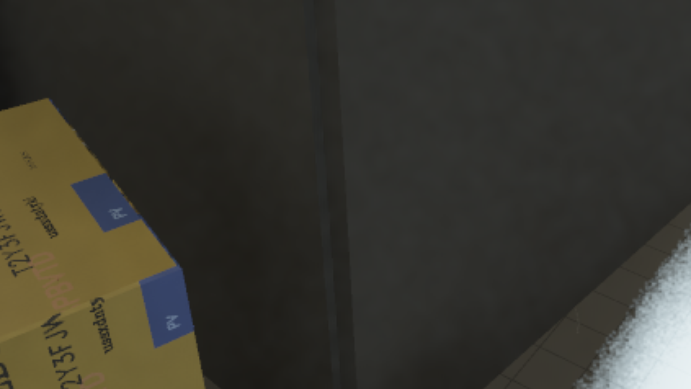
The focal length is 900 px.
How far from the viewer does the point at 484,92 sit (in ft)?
0.96

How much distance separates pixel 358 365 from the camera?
1.015 ft

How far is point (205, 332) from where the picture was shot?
1.259 ft

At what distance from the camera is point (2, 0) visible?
1.267 feet

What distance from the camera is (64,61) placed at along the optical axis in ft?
1.20

